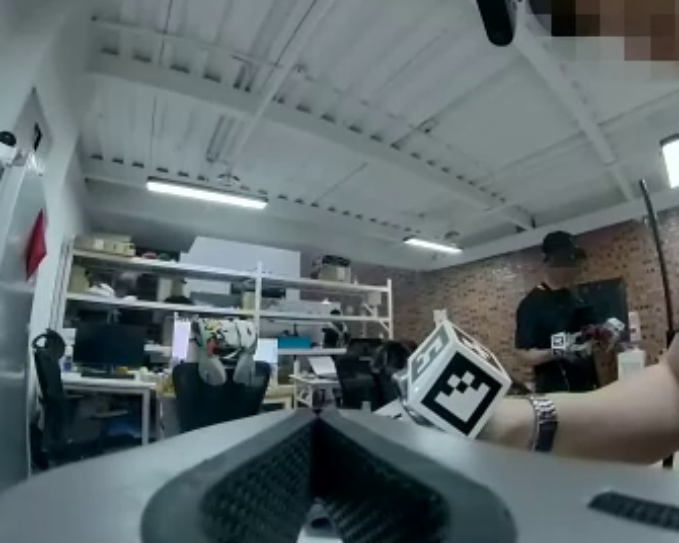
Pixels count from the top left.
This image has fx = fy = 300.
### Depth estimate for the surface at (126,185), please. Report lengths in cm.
I'd estimate 299.5 centimeters.

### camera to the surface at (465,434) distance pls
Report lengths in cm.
It's 22.5 centimeters away.

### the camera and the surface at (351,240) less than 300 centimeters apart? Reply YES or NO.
NO

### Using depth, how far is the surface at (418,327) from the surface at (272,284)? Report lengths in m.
About 3.098 meters.

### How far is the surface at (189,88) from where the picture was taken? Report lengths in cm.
Estimated at 173.2 centimeters.

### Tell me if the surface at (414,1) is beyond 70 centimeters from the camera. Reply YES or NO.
YES

